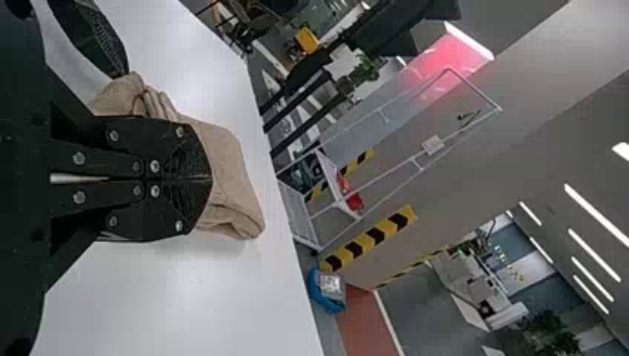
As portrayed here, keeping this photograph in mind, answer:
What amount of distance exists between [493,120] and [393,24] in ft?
2.936

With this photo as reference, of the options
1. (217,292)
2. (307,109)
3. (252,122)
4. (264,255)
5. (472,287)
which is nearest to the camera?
(217,292)

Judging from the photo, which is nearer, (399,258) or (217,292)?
(217,292)

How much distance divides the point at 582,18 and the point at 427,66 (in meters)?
1.003

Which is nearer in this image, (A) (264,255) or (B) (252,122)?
(A) (264,255)

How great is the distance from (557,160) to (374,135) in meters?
1.282

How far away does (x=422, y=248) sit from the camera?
99.35 inches

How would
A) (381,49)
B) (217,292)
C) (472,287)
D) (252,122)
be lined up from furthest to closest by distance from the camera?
(472,287) → (381,49) → (252,122) → (217,292)

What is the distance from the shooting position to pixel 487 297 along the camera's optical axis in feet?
24.568

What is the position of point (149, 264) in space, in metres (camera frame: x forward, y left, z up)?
(0.294, 0.156, -0.081)

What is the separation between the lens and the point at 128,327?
0.247m

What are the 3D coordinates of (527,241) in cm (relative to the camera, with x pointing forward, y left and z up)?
(1113.9, -725.4, -224.9)

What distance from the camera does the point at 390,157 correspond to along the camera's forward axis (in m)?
2.440

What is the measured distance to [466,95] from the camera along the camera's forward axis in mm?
2284

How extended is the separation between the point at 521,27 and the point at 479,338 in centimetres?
516.1

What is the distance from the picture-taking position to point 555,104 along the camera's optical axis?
188.1 cm

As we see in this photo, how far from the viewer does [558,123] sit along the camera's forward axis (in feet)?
6.251

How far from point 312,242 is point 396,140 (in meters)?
1.008

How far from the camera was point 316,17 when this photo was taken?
817.1 cm

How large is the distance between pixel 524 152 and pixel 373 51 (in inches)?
45.83

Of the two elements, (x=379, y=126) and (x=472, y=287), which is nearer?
(x=379, y=126)

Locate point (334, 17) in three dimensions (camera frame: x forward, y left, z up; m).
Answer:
(8.303, -0.393, 4.133)

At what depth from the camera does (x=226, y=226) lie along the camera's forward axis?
40.2cm
